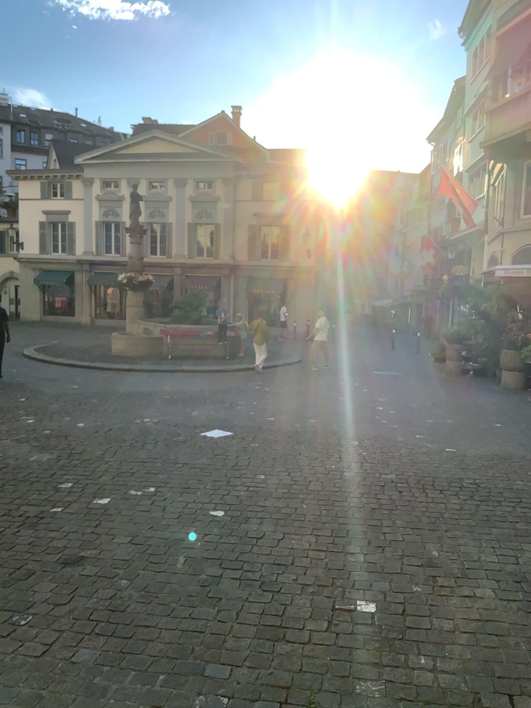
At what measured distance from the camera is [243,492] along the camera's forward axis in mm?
4352

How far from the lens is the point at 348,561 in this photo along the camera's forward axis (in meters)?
3.19

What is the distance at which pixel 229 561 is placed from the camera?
10.4ft

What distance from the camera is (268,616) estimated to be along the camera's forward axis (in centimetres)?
261

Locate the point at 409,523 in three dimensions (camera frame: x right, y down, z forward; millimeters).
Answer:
(921, 1122, 3768)

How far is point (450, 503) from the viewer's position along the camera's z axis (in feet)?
13.5

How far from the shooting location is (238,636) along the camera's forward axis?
2463mm

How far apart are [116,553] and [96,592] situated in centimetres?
44

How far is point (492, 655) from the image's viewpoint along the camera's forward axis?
2.35m

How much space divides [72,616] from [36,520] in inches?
51.9

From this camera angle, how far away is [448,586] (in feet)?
9.60

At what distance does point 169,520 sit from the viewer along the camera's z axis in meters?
3.77

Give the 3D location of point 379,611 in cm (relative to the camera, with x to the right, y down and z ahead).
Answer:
(52, 119, 267)

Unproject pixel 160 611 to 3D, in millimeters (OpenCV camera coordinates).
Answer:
(-466, 1186, 2654)
